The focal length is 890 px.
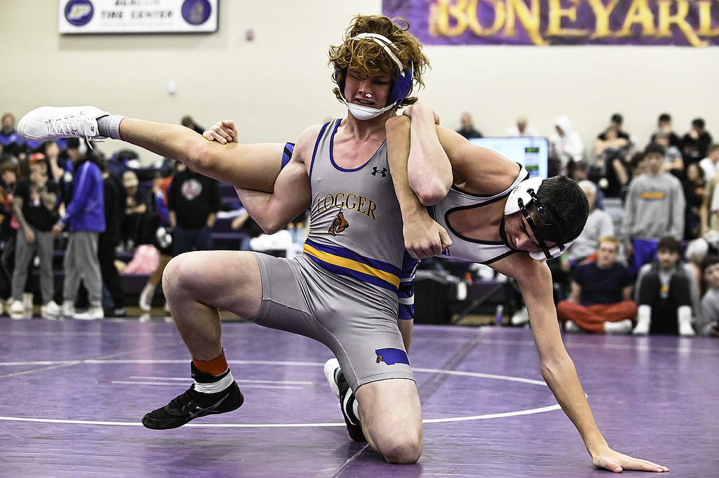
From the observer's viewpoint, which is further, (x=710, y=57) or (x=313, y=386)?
(x=710, y=57)

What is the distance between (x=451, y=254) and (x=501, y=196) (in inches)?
10.5

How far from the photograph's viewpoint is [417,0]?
13492 millimetres

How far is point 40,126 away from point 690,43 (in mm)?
12039

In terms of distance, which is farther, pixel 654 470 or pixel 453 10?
pixel 453 10

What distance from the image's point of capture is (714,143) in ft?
38.1

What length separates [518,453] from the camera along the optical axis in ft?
9.12

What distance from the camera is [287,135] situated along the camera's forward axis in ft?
47.2

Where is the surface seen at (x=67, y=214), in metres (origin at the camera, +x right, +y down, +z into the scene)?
(-2.79, -0.24, 8.48)

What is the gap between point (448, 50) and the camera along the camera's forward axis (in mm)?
13828

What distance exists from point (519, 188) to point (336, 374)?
1038mm

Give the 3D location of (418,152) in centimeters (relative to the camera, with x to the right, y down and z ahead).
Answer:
(17, -26, 262)

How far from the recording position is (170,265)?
9.20 ft

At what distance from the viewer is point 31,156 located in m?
10.1

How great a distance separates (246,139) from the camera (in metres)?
14.4

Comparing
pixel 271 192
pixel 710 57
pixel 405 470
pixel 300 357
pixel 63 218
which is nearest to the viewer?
pixel 405 470

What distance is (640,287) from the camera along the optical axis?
7930 millimetres

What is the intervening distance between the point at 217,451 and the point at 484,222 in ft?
3.60

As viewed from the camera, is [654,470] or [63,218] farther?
[63,218]

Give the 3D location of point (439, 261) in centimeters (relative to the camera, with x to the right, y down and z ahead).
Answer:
(91, 26, 1003)

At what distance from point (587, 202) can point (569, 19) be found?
11.5 m

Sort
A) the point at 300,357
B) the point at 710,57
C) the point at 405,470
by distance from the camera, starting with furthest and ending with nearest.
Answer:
1. the point at 710,57
2. the point at 300,357
3. the point at 405,470

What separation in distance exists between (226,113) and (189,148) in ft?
38.4
